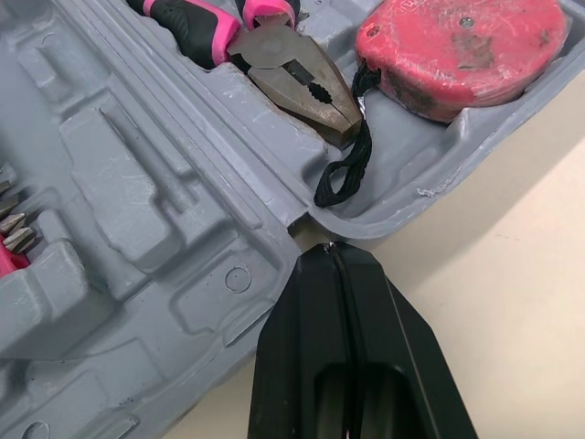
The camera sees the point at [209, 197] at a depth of 10.9 centimetres.
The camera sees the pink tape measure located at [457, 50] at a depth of 11.0 centimetres.
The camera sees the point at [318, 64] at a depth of 12.1 centimetres.
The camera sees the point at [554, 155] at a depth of 11.8 centimetres.
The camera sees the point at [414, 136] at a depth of 12.2 centimetres.
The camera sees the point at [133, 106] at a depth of 12.2 centimetres.
